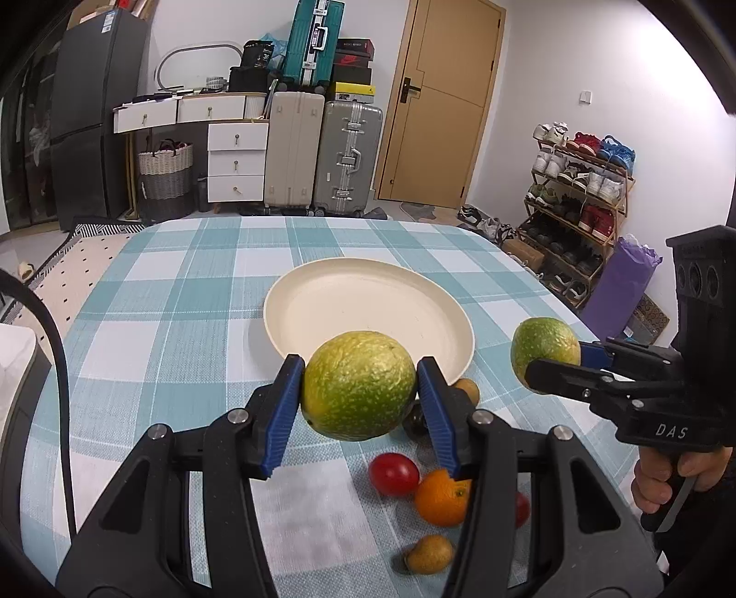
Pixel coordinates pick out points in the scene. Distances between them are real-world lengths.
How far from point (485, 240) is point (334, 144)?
1604mm

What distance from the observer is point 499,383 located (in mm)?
285

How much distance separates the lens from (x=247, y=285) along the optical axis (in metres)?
0.360

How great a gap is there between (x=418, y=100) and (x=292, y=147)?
54.26 inches

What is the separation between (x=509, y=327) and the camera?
382 mm

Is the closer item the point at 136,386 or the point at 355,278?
the point at 136,386

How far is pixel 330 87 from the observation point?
5.844 feet

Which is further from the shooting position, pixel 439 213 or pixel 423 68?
pixel 439 213

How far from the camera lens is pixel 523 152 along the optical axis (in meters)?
2.181

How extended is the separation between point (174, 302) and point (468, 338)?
35.7 centimetres

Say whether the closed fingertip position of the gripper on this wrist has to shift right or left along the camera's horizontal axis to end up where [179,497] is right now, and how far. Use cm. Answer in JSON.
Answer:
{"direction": "left", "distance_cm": 4.6}

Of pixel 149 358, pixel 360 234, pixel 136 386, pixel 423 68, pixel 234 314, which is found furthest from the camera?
pixel 423 68

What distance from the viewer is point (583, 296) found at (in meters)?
1.479

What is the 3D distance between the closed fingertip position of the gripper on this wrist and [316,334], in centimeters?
18.0

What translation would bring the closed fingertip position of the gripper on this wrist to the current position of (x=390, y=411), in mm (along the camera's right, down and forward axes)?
(11, 11, -34)

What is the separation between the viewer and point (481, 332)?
0.362 m

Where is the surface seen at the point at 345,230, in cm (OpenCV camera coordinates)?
(-3.1, -11.7, 56.1)

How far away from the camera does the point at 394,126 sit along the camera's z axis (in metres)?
2.377

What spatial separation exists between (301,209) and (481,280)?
1.884 m

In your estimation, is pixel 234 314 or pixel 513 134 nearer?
pixel 234 314

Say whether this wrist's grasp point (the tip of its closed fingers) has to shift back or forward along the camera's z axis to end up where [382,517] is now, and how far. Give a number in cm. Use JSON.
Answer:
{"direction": "forward", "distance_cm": 2.4}

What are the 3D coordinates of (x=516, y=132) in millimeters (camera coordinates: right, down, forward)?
(1573, -1569, 2219)

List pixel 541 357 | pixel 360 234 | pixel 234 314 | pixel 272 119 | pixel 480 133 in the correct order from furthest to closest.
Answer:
pixel 480 133 > pixel 272 119 > pixel 360 234 > pixel 234 314 > pixel 541 357

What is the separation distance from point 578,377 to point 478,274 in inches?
15.98

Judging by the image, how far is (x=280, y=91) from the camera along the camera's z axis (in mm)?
1633

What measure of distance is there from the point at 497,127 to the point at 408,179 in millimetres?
1217

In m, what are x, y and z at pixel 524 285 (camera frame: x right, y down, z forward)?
(0.337, -0.005, 0.512)
